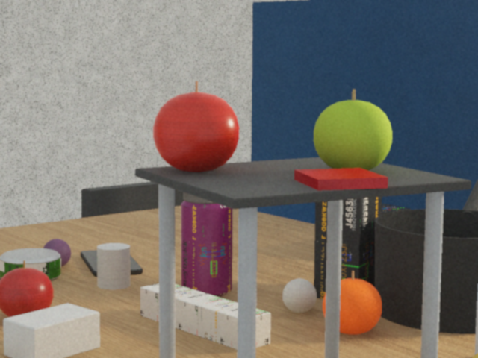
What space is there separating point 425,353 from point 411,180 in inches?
6.15

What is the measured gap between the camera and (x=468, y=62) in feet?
5.538

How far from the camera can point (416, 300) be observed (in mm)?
1189

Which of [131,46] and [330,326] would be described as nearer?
[330,326]

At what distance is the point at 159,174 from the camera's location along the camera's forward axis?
87.8cm

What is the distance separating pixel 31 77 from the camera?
449.0cm

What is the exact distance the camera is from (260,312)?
1.127 metres

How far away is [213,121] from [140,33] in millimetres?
3934

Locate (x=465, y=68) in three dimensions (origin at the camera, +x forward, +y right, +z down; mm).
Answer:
(1694, 383, -187)

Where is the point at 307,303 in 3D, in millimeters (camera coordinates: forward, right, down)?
(1240, 85, 155)

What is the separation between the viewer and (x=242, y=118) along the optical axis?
5049mm

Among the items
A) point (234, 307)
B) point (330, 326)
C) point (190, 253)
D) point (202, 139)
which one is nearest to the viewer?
point (202, 139)

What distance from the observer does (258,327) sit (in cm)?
111.5

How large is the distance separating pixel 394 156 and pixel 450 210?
49.3cm

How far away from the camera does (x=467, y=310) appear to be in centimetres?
117.0

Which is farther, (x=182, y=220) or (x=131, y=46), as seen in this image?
(x=131, y=46)

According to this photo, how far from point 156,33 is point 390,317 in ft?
12.088
